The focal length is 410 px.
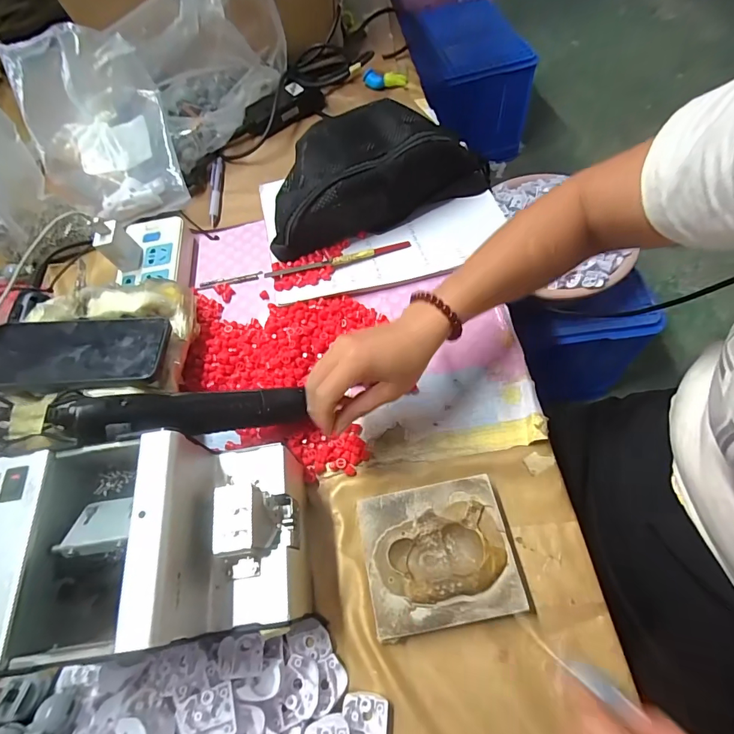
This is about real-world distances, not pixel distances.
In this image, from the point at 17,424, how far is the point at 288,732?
0.285 metres

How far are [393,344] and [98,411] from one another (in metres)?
0.230

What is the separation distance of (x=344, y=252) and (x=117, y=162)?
0.387 meters

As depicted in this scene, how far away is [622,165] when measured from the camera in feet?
1.094

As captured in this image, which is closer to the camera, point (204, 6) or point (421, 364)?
point (421, 364)

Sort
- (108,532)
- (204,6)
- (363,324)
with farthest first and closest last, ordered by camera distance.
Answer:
(204,6) → (363,324) → (108,532)

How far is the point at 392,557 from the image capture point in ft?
1.089

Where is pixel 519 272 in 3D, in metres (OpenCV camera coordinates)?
(0.132, -0.082, 0.355)

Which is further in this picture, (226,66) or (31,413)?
(226,66)

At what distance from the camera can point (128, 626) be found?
0.223 metres

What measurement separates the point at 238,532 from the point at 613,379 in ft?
3.626

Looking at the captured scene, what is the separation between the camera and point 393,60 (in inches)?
28.89

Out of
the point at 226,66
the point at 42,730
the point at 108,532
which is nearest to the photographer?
the point at 108,532

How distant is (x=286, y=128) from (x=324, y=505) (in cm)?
60.1

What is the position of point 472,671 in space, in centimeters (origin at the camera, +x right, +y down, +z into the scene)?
(8.0, 23.3, 31.4)

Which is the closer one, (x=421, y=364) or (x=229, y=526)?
(x=229, y=526)

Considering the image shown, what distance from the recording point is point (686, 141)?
26.4 cm

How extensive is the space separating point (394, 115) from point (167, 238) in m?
0.332

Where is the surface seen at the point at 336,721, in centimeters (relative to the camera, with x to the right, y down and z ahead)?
(-2.2, 24.9, 28.9)

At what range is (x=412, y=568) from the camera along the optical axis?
13.03 inches

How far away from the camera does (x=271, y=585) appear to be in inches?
11.18

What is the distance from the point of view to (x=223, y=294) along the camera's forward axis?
51.8 cm

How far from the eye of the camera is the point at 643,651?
345 mm
